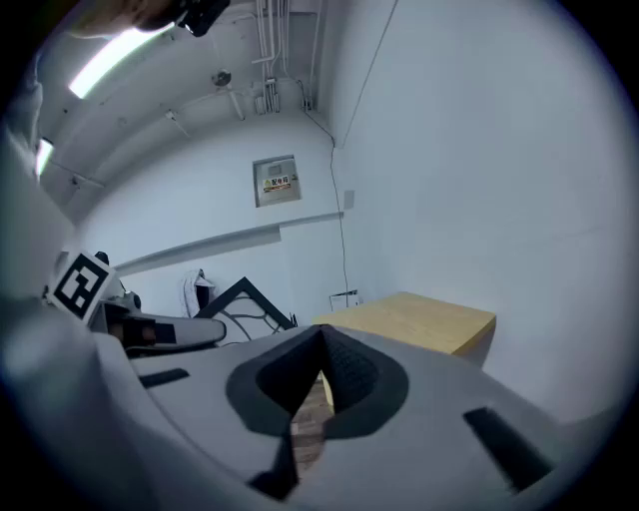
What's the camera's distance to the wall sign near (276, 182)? I'd say 1.461 meters.
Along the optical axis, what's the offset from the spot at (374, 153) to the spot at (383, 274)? Depth difference is 0.224 meters.
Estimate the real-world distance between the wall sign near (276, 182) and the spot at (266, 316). Roughly 1.552 meters.
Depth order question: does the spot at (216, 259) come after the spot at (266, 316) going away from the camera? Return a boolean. true
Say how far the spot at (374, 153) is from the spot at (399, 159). Approximately 0.264 meters.
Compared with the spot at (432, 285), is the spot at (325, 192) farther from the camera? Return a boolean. true
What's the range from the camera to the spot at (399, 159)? I'd estimate 0.682 meters.
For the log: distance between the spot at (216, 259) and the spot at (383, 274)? Around 1.652 meters.
